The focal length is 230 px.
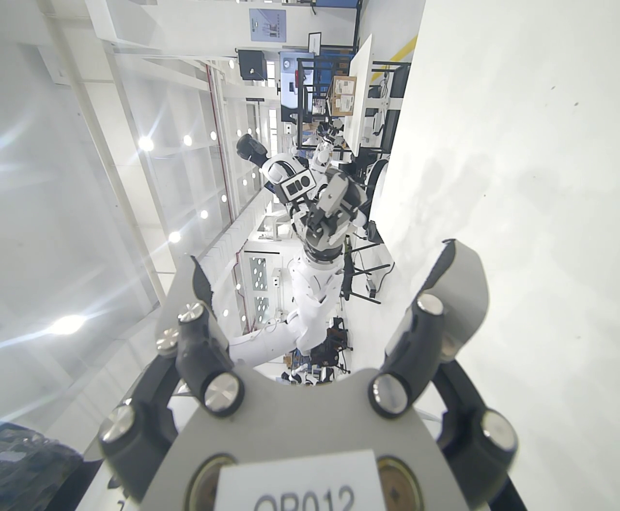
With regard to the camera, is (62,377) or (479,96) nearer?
(479,96)

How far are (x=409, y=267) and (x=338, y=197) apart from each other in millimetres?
219

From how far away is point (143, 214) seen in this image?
3825 mm

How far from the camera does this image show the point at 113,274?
342.8 cm

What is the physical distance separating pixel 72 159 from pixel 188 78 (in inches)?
110.74

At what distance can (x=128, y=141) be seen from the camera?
335.4cm

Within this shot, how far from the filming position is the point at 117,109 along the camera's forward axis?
322.7cm

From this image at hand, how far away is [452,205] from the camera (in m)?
0.28

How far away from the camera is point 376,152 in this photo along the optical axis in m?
2.26

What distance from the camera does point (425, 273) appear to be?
340 mm

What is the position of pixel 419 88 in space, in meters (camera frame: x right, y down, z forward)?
(0.188, -0.275, 0.384)

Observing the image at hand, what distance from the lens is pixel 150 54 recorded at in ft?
13.18

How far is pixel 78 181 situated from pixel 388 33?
4.35 metres

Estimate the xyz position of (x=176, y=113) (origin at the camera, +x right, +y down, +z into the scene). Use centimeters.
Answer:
(-269.0, -255.6, 421.3)

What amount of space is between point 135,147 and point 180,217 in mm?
1472

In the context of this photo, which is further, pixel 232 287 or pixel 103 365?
pixel 232 287

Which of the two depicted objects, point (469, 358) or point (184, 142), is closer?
point (469, 358)
